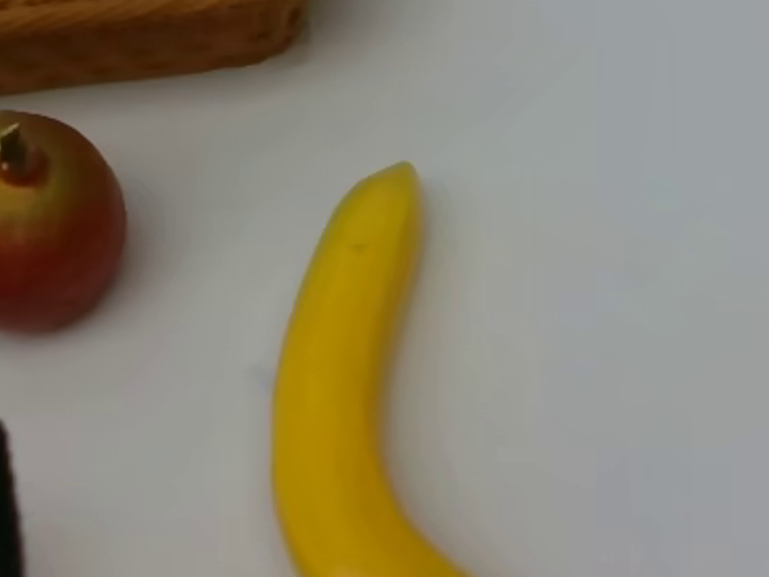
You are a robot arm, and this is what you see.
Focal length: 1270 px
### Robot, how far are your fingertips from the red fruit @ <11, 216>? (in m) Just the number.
0.327

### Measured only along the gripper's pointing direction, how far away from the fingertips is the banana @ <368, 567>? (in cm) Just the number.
18.8

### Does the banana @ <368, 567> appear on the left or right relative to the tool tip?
left

